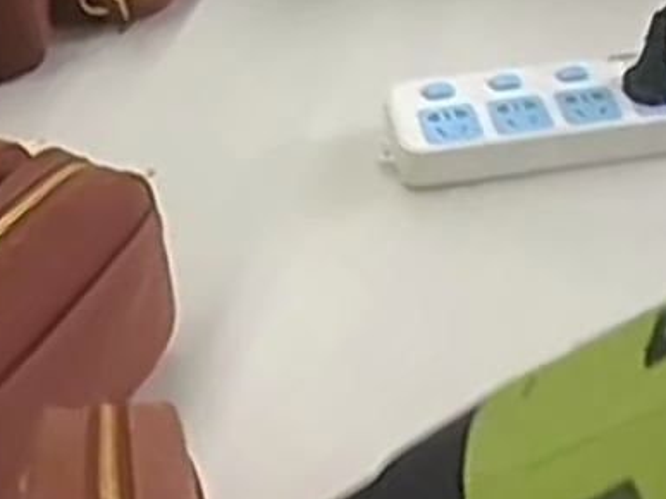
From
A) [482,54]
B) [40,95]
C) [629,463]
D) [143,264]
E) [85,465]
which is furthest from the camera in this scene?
[482,54]

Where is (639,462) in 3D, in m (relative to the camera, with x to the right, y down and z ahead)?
(0.049, 0.034, 0.203)

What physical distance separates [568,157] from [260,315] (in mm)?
195

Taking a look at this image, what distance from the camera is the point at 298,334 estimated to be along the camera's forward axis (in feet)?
2.181

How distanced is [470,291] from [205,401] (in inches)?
6.27

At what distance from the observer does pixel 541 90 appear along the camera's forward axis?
0.731 metres

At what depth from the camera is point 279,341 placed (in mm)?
659

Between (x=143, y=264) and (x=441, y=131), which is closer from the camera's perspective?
(x=143, y=264)

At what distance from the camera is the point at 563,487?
0.212 metres

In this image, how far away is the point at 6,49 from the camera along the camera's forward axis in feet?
2.648

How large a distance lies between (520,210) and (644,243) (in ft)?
0.231

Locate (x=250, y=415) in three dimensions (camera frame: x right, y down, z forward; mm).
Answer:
(-41, 82, 634)

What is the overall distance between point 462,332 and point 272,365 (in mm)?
105

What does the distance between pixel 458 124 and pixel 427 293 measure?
0.330 ft

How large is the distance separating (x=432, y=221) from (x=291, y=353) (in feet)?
0.370

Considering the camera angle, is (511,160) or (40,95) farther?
(40,95)

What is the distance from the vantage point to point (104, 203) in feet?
1.838

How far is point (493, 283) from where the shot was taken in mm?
690

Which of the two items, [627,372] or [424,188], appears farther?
[424,188]

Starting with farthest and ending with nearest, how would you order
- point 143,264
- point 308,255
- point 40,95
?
1. point 40,95
2. point 308,255
3. point 143,264

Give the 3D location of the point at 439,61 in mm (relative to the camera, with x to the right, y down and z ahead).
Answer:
(80, -140, 931)

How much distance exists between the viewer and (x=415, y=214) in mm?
705

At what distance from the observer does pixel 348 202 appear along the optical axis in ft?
2.327
